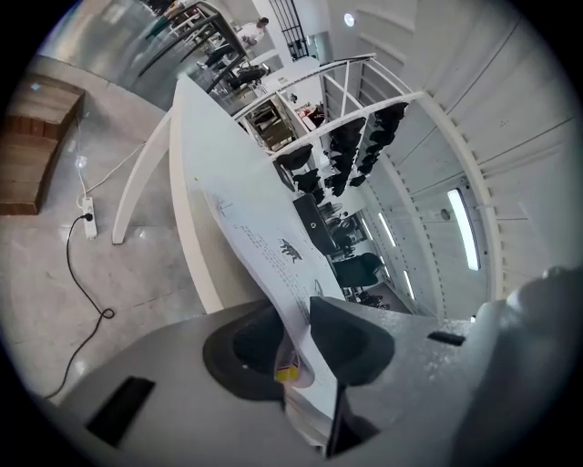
Point 195,199 is how far from the camera? A rough figure will do. 0.1 m
Point 373,276 is how far from the camera? A rough figure will do. 1.0 m
Point 410,160 is how far from the camera? A rough figure will do. 2.0 m
Point 403,161 is how far from the camera? A rough figure will do. 2.3 m
Point 331,149 is how far from the camera? A rough figure will do. 1.0 m
